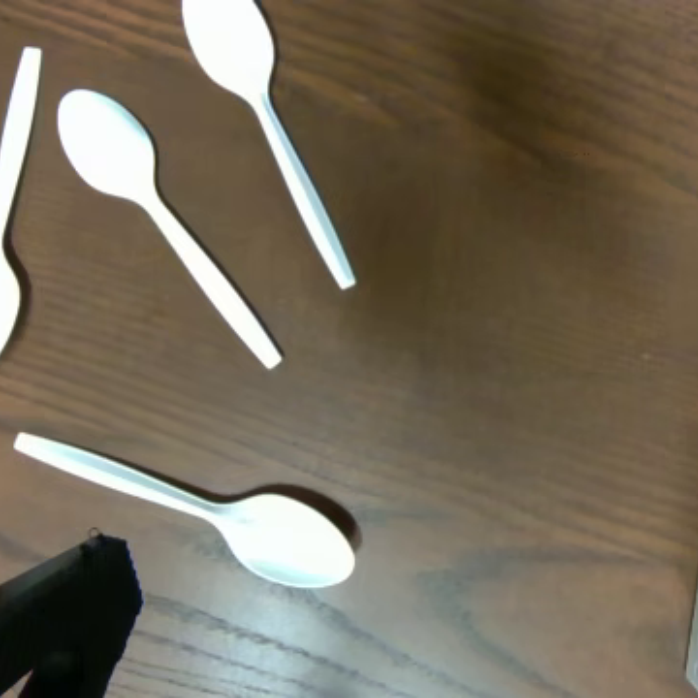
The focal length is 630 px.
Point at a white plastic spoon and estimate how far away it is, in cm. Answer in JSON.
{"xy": [103, 136], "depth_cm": 30.0}
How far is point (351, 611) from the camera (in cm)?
29.5
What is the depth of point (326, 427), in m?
0.300
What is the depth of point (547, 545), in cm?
30.4
